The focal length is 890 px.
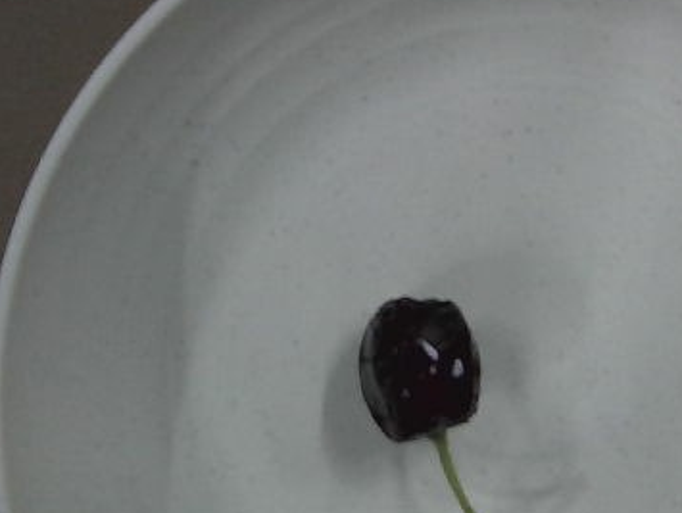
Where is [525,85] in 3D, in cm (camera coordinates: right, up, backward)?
(3.7, 3.4, -17.4)

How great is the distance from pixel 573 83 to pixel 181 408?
0.335 feet

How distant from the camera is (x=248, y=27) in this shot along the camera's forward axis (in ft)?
0.52

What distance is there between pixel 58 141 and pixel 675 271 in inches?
4.78

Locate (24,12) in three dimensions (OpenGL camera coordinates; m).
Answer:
(-0.064, 0.049, -0.178)

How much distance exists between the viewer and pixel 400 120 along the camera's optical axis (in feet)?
0.57

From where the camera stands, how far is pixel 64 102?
181 millimetres

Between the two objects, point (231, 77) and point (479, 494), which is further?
point (479, 494)

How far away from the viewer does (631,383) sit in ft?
0.60

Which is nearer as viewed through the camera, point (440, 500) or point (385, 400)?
point (385, 400)

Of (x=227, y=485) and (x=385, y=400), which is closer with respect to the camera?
(x=385, y=400)

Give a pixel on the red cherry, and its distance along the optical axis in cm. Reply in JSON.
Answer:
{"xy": [421, 367], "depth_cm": 16.1}

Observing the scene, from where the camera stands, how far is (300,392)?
0.18 metres

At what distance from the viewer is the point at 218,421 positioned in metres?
0.18

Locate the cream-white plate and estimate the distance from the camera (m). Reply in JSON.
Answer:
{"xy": [137, 110], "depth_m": 0.158}

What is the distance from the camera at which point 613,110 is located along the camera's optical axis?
17.4cm

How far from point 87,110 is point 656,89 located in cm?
10.8

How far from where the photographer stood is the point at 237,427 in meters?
0.18

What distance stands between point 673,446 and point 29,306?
0.13 meters
